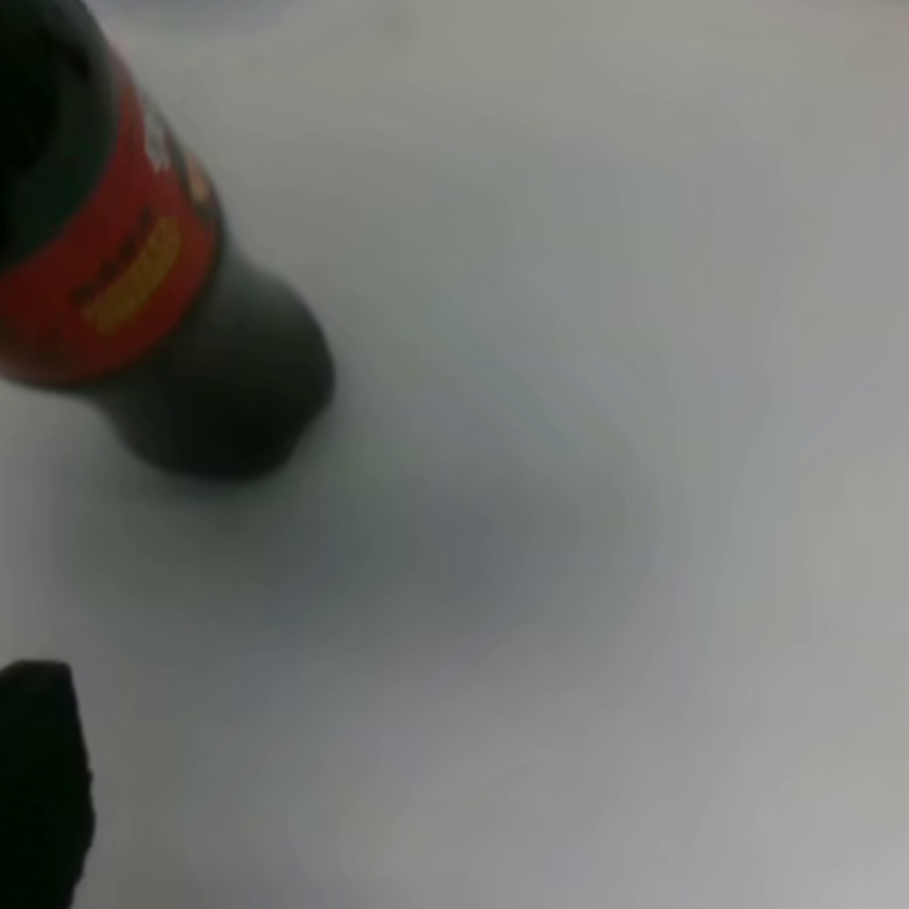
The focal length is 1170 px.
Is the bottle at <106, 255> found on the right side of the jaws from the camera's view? No
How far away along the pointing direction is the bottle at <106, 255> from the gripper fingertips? ~0.091 metres
